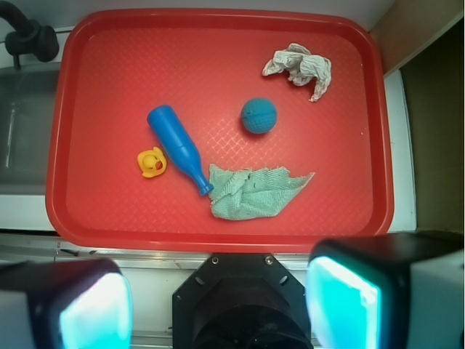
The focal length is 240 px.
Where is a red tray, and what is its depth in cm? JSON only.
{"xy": [130, 66], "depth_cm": 30.2}
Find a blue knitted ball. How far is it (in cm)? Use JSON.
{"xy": [259, 115], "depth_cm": 26.9}
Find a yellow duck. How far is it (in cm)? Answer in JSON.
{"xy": [152, 161], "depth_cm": 28.2}
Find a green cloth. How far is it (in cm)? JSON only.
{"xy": [254, 192], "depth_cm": 27.9}
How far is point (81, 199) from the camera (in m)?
0.286
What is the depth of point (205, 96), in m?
0.301
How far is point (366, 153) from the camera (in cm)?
30.0
